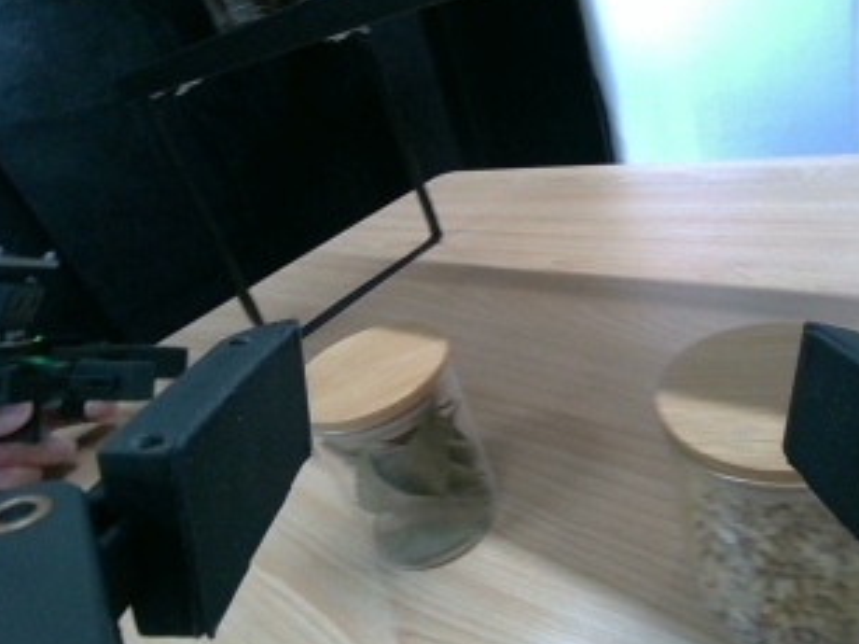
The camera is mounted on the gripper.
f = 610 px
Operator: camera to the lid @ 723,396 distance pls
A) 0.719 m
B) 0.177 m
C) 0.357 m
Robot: B)
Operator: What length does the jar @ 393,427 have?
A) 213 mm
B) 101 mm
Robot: B)
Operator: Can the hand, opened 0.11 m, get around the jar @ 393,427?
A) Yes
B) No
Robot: A)
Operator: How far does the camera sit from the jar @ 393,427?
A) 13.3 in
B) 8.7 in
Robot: B)
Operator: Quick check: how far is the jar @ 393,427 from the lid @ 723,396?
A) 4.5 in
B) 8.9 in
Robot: A)
